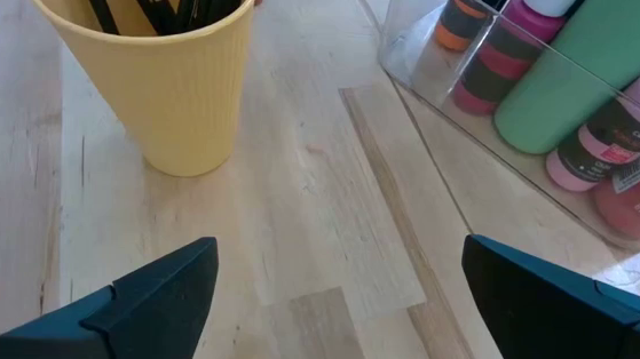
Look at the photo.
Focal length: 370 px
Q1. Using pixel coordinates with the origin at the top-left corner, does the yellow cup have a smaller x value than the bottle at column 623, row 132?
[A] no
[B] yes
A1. B

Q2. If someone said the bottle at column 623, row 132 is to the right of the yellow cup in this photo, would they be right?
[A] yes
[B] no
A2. A

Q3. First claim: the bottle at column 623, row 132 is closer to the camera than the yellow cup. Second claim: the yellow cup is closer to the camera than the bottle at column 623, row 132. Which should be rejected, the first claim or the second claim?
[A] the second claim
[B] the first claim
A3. B

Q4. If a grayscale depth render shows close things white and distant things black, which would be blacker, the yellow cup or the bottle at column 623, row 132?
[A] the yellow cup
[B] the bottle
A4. B

